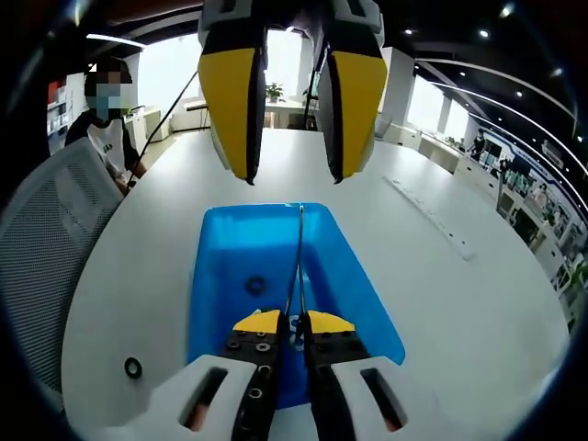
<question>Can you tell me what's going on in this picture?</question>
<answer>A gripper with yellow and black fingers reaches over a blue bin on a white table in an office-like room, with dark rings in and beside the bin and a masked person seated to the left.</answer>
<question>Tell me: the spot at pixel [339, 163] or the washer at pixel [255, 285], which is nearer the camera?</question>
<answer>The spot at pixel [339, 163].</answer>
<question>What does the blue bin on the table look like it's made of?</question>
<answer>Smooth plastic</answer>
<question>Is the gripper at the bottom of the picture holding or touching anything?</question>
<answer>It seems to be over the bin, with no clearly visible object held</answer>
